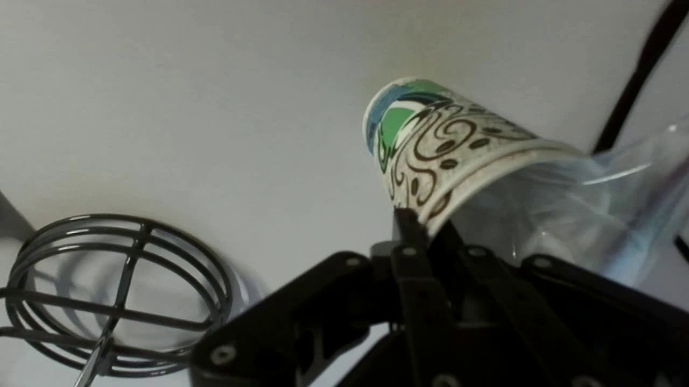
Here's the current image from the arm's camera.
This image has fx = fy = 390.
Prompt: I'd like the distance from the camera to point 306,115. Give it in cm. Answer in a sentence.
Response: From where the picture was taken, point 306,115 is about 26.9 centimetres away.

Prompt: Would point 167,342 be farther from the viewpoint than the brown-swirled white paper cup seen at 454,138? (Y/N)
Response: Y

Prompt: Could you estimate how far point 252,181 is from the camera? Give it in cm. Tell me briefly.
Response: Looking through the camera, point 252,181 is about 29.4 centimetres away.

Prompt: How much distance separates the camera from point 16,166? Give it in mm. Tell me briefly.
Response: The depth of point 16,166 is 274 millimetres.

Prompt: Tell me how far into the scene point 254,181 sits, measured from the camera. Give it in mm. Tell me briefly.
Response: The camera sees point 254,181 at a depth of 294 millimetres.

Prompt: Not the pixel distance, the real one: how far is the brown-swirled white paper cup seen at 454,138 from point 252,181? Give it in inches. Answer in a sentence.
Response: Taking depth into account, the brown-swirled white paper cup seen at 454,138 and point 252,181 are 6.8 inches apart.

